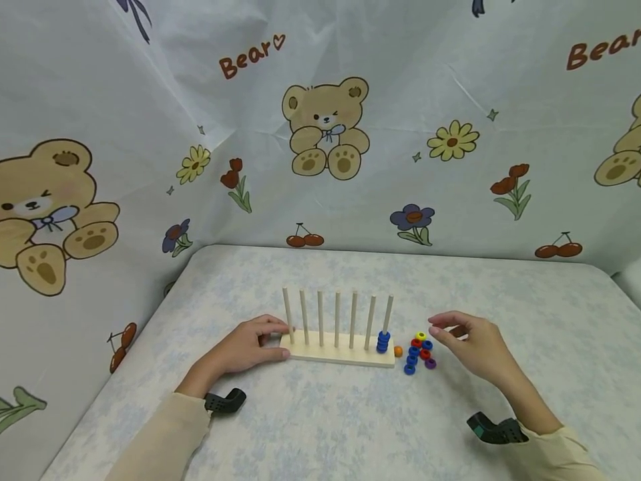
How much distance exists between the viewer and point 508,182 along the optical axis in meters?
0.643

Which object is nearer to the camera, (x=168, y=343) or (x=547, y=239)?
(x=168, y=343)

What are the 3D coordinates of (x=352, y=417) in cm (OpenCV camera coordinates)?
(4.9, 30.4, 48.3)

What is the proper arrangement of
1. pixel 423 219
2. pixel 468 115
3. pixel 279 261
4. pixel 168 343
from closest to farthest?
pixel 468 115 → pixel 168 343 → pixel 423 219 → pixel 279 261

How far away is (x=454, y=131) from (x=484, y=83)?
9.0 centimetres

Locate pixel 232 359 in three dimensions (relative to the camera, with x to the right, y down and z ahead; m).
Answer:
(-0.144, 0.215, 0.513)

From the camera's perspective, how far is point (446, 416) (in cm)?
48.2

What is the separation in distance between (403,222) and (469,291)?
0.729 ft

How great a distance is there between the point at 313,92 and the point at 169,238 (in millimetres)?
445

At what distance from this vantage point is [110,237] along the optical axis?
50.7 centimetres

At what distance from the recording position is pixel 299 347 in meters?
0.572

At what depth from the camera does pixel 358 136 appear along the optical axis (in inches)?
24.58

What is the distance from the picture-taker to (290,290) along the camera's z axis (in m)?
0.721

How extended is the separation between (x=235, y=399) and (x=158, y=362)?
183 mm

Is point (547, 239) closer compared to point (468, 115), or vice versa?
point (468, 115)

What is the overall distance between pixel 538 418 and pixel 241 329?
44.6 centimetres

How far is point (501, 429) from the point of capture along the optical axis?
15.79 inches

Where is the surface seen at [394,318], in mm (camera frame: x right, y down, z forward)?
(151, 176, 633)

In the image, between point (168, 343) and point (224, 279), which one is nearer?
point (168, 343)

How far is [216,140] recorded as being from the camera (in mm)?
614

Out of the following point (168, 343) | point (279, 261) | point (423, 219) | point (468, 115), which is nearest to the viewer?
point (468, 115)

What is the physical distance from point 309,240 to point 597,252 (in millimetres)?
686

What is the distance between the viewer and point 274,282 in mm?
734
